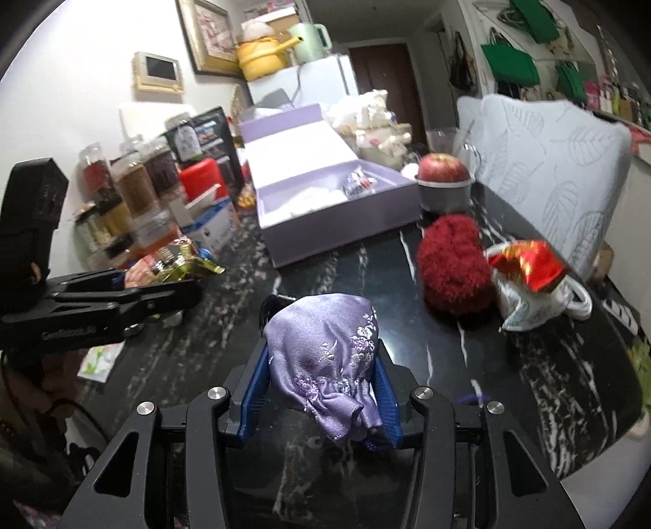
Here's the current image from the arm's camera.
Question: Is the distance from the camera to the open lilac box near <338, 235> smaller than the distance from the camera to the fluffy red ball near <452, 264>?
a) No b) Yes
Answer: a) No

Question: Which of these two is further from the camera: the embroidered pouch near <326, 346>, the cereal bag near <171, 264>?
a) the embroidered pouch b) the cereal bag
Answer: b) the cereal bag

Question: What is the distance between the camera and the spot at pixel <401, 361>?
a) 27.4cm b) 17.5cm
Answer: b) 17.5cm

